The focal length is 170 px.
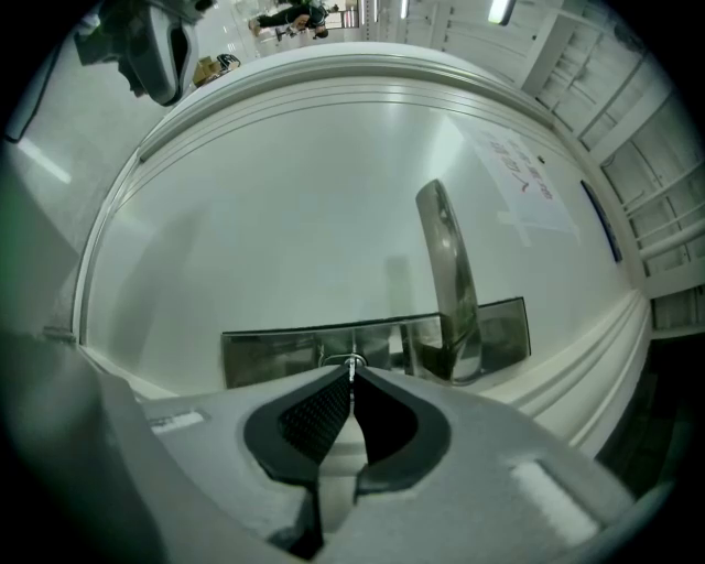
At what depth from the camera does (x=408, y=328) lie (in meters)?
0.136

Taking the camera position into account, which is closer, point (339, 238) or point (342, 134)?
point (339, 238)

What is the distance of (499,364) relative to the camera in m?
0.123

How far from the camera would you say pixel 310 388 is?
0.067 meters

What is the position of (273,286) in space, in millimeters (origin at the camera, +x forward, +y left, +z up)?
(157, 80, -7)

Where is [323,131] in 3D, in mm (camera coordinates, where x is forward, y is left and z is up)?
(224, 51, 252)

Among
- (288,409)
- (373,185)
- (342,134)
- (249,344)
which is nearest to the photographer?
(288,409)

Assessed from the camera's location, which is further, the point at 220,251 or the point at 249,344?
the point at 220,251

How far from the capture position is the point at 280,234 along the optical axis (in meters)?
0.173

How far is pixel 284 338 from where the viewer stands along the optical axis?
0.450 ft

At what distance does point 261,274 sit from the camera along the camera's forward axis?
0.161 m

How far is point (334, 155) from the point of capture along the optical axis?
20.4 centimetres

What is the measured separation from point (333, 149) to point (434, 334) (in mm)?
273

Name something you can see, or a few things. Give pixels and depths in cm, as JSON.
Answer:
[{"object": "lock plate", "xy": [277, 354], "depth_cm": 13.3}]

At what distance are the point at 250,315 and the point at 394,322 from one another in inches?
5.46

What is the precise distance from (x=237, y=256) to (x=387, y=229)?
0.171 metres

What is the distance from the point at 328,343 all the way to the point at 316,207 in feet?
0.478

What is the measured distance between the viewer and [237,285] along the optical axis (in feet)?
0.521
